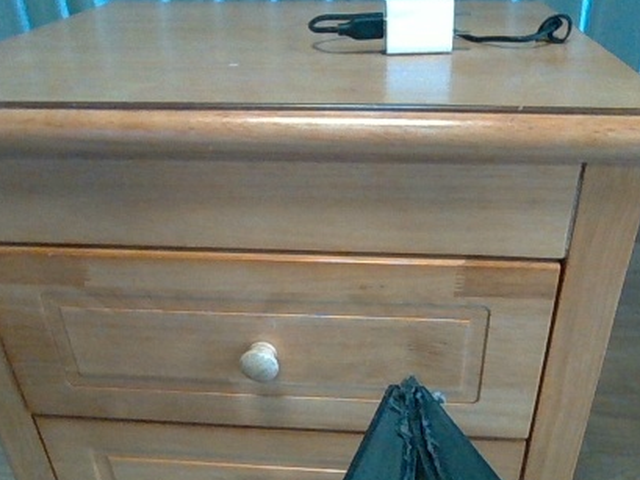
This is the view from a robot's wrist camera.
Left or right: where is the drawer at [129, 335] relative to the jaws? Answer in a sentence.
The drawer at [129, 335] is positioned to the gripper's left.
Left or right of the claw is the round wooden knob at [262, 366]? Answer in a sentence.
Horizontally, the round wooden knob at [262, 366] is offset from the gripper to the left.
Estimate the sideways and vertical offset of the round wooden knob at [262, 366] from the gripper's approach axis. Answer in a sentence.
To center the round wooden knob at [262, 366] on the tool axis, the gripper moves 60 millimetres left and 194 millimetres down.
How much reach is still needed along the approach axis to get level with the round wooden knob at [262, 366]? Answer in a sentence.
In the gripper's forward direction, the gap from the tips to the round wooden knob at [262, 366] measures 242 millimetres.
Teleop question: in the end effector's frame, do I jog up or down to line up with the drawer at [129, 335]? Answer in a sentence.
To aim directly at the drawer at [129, 335], the end effector must shift, in its own frame, down.
